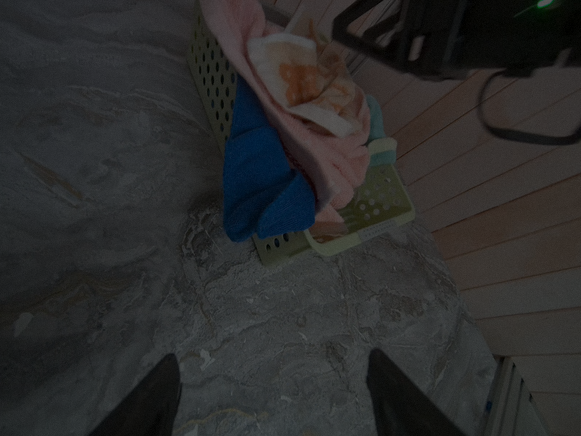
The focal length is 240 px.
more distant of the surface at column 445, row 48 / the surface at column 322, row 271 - the surface at column 322, row 271
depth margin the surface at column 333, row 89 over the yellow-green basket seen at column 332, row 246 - 6.4 cm
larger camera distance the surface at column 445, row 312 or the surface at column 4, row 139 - the surface at column 445, row 312
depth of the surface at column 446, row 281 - 50.2 cm
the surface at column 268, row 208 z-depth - 16.5 cm
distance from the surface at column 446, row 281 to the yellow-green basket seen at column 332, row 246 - 41.4 cm
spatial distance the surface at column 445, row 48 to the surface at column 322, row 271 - 22.3 cm
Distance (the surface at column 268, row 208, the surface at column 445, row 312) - 44.0 cm
